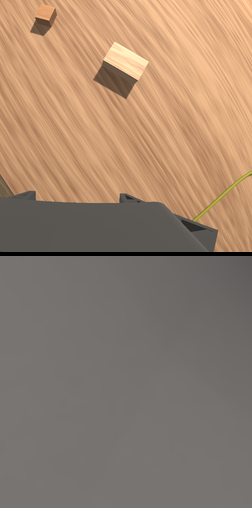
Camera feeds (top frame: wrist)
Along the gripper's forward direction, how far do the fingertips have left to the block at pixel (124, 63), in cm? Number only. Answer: 8.3
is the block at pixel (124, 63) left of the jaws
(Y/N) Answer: N
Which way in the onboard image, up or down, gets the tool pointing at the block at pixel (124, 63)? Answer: up
